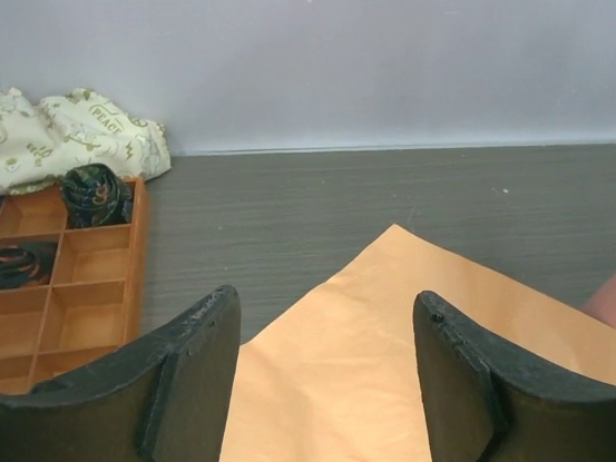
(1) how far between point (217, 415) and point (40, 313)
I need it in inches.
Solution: 21.3 in
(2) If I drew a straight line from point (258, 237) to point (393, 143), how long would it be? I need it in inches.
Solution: 11.6 in
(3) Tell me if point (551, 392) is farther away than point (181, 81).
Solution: no
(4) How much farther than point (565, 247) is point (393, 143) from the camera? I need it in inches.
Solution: 5.6 in
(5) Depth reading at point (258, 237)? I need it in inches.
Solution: 26.3 in
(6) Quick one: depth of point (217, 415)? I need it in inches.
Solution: 4.7 in
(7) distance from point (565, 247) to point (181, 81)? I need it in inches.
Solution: 23.5 in
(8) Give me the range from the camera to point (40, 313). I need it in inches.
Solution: 22.6 in
